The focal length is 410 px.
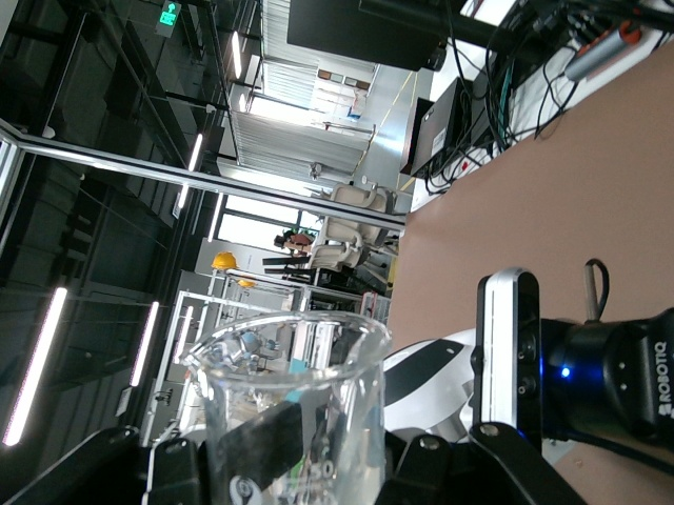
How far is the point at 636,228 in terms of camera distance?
0.43 metres

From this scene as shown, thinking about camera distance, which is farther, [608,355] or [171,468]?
[608,355]

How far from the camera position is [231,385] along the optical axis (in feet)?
0.31

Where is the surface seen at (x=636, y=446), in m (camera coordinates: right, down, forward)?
(0.126, 0.082, 0.172)

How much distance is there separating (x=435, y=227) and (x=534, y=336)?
84.9cm

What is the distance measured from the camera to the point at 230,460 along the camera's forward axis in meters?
0.10

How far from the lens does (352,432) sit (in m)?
0.10

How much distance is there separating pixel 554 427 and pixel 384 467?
13.4cm

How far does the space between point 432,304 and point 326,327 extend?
2.726ft

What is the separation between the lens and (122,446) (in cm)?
9.9

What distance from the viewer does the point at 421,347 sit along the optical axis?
0.28 meters

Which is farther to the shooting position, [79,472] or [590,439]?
[590,439]

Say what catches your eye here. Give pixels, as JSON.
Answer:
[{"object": "beaker", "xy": [291, 406]}]

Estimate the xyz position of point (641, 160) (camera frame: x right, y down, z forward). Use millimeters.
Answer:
(330, -102, 440)

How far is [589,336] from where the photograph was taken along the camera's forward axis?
19.1 centimetres

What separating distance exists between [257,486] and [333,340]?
0.05 m

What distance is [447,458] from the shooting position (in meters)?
0.10

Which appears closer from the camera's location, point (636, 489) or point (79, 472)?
point (79, 472)
